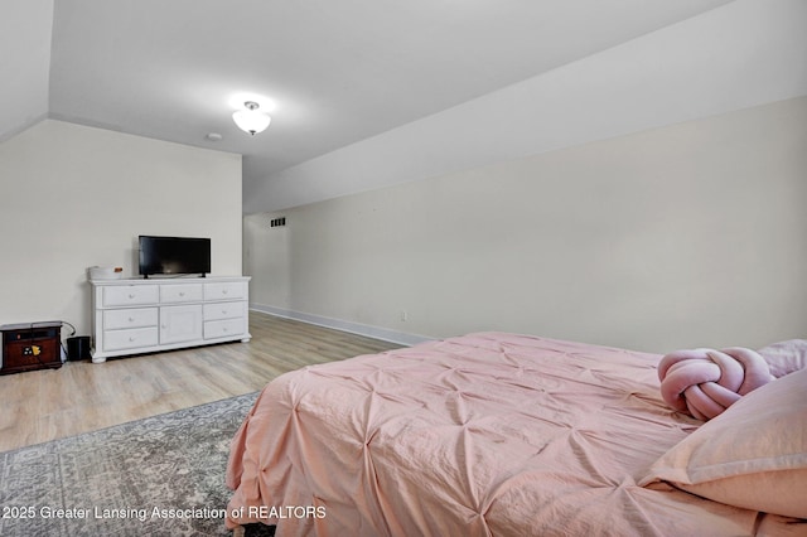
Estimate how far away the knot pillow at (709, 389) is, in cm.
117.7
